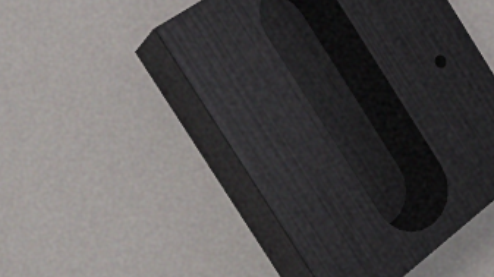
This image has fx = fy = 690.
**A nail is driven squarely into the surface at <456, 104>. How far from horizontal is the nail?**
90 degrees

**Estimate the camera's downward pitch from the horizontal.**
71 degrees

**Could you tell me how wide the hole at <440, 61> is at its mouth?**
0.4 centimeters

